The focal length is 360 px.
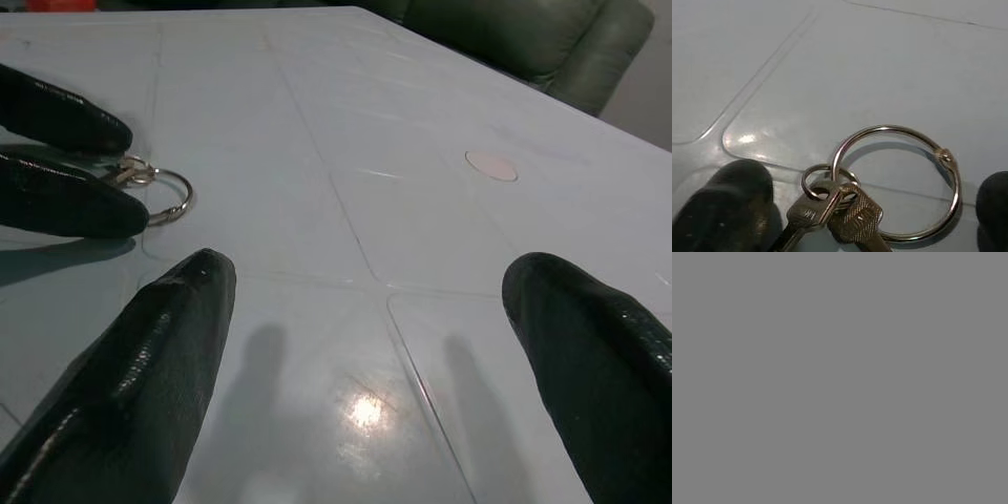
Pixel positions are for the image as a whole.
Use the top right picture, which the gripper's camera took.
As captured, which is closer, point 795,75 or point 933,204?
point 933,204

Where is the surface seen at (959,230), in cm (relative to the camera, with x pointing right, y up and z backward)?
(3.6, -3.1, -10.3)

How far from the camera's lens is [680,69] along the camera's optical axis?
0.15 meters

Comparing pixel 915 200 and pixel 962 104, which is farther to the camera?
pixel 962 104

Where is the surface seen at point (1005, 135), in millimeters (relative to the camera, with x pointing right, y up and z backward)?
(62, -3, -131)

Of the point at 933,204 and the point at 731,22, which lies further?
the point at 731,22

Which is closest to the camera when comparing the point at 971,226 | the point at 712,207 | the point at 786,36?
the point at 712,207

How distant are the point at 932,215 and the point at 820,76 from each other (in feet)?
0.25

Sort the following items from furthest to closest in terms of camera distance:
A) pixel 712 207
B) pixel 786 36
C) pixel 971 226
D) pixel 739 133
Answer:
pixel 786 36 > pixel 739 133 > pixel 971 226 > pixel 712 207

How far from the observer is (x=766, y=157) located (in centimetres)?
12.1

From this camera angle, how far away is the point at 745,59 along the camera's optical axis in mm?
159

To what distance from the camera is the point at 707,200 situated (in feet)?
0.23

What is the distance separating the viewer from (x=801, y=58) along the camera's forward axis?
0.525 feet

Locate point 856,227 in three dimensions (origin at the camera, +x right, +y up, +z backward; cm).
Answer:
(0.5, -2.9, -9.9)

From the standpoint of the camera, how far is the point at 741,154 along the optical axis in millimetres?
121

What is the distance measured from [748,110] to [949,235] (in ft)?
0.28

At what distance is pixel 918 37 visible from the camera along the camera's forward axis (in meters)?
0.17

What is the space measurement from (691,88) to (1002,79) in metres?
0.13

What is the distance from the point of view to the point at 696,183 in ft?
0.37

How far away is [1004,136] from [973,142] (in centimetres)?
1.4

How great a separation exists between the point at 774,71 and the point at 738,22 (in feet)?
0.14

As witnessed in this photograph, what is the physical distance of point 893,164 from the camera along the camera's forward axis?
11.9 centimetres

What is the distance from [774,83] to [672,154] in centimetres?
4.9
